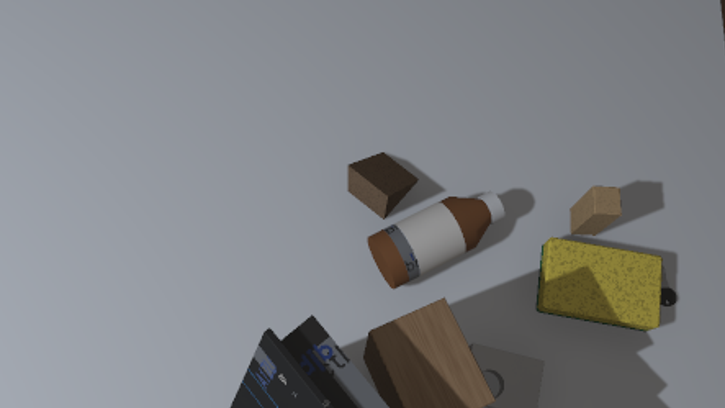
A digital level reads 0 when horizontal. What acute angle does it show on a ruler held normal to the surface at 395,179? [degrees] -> 41
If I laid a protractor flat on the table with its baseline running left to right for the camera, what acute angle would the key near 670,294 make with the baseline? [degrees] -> 89
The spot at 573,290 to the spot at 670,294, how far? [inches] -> 4.1
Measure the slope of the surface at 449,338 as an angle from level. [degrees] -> 0
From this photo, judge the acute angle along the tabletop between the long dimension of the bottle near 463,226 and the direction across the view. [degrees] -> 28
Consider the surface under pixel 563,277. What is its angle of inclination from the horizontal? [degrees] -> 0
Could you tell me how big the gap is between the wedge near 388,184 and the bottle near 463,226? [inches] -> 0.6
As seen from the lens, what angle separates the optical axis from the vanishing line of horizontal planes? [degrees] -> 70
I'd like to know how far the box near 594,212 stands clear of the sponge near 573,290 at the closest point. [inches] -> 0.6
